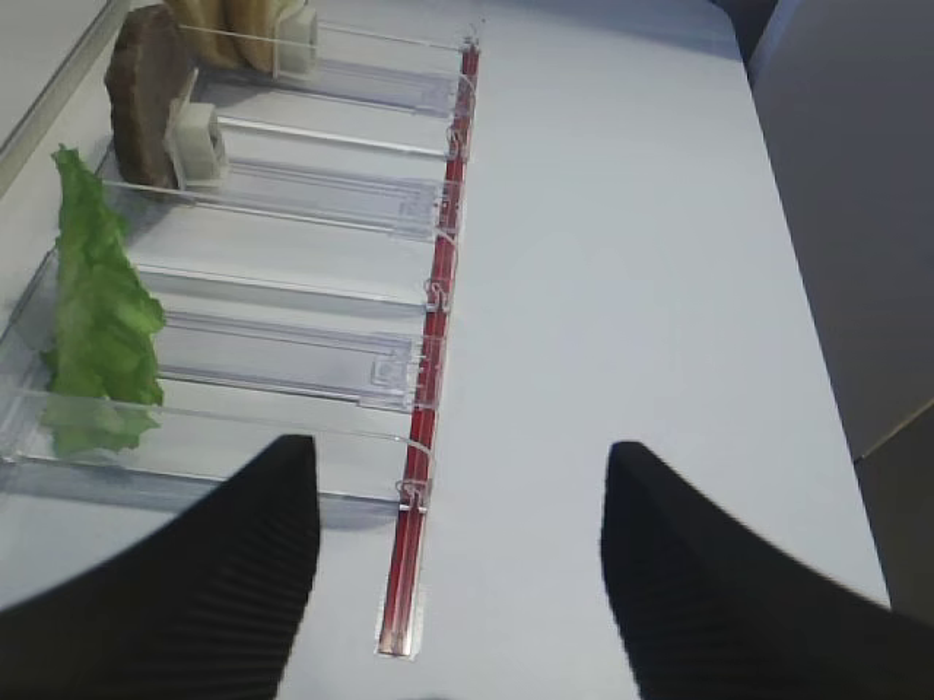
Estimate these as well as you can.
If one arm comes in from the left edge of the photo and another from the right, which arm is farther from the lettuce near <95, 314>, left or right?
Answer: right
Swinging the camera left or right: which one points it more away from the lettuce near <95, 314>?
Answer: right
